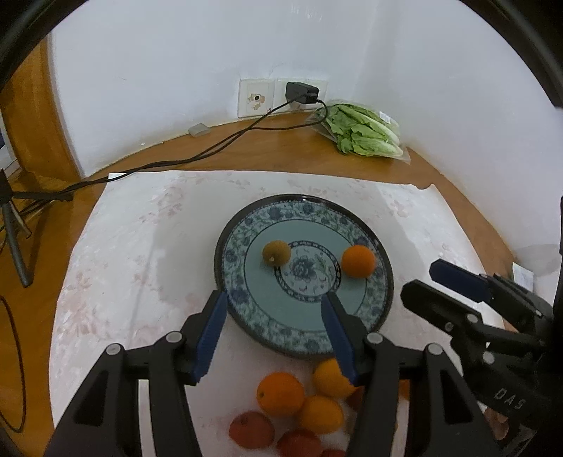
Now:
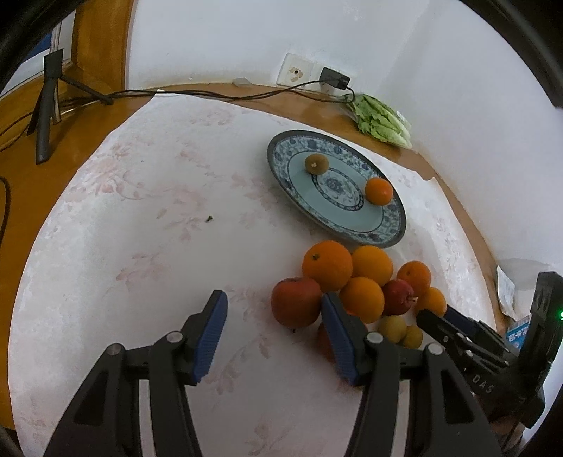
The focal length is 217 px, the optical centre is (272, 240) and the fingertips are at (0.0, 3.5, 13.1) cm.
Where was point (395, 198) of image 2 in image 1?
[381, 258]
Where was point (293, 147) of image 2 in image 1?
[251, 230]
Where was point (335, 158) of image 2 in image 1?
[305, 221]
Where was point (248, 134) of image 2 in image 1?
[203, 219]
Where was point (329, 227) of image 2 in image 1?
[288, 347]
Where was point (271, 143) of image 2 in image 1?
[220, 242]
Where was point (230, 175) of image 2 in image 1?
[184, 296]
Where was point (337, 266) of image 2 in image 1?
[285, 403]
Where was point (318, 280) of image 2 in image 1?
[270, 414]
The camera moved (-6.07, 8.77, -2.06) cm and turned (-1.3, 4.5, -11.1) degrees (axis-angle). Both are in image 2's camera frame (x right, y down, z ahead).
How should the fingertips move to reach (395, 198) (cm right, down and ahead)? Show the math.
In image 1: (381, 258)
Lens distortion: too large to triangulate
Estimated depth ≈ 24.1 cm
Right of the camera ≈ 15.6 cm
Down from the camera ≈ -5.3 cm
Offset = (right, down, depth) - fingertips = (15.6, -5.3, 24.1) - (0.0, 3.5, 13.1) = (15.6, -8.8, 11.0) cm
Is that point where the fingertips would close? no
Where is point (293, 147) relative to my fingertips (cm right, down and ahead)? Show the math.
In image 1: (251, 230)
Lens distortion: too large to triangulate
Estimated depth ≈ 23.8 cm
Right of the camera ≈ 2.4 cm
Down from the camera ≈ -10.9 cm
Offset = (right, down, depth) - fingertips = (2.4, -10.9, 23.8) - (0.0, 3.5, 13.1) = (2.4, -14.4, 10.7) cm
Is that point where the fingertips would close? no
